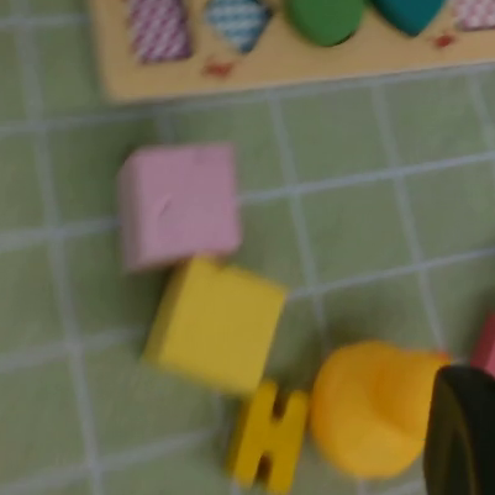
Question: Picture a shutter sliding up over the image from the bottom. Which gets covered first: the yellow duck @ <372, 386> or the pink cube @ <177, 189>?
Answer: the yellow duck

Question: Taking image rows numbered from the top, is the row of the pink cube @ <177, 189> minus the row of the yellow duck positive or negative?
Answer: negative

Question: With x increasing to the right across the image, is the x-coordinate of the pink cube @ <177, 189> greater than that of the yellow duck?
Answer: no

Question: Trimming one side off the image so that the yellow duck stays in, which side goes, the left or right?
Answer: left

